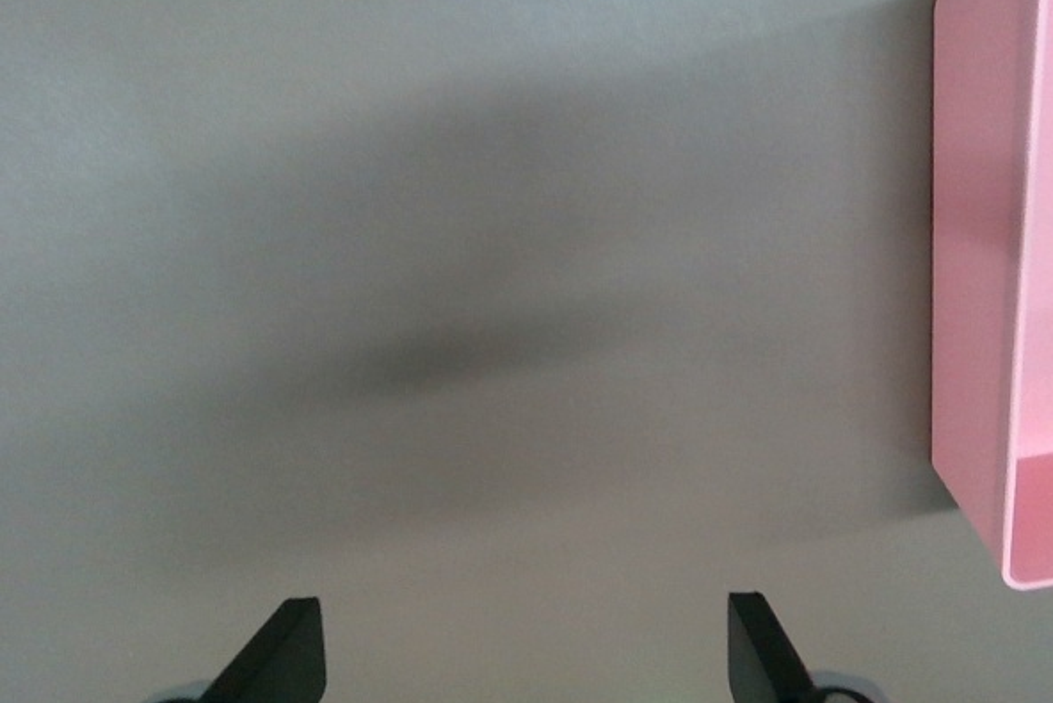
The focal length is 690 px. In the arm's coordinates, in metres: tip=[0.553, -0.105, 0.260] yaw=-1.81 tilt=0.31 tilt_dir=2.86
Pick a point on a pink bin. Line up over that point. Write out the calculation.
Pink bin: pixel (1050, 280)
Going straight down, the gripper lands at: (556, 270)
Offset right in the picture ≈ 0.296 m
Offset up in the picture ≈ -0.008 m
Picture right, in the arm's axes = (cos(yaw), sin(yaw)) = (cos(-1.81), sin(-1.81)) = (-0.237, -0.972)
Picture up, in the arm's axes = (-sin(yaw), cos(yaw)) = (0.972, -0.237)
Move = offset right · picture right + offset up · picture up = 0.296 · (-0.237, -0.972) + (-0.008) · (0.972, -0.237) = (-0.078, -0.286) m
Goal = tip + move = (0.553, -0.105) + (-0.078, -0.286) = (0.475, -0.391) m
Length of the move = √((-0.078)² + (-0.286)²) = 0.296 m
Lined up already (within 0.02 m)? 0.296 ≥ 0.02, so no
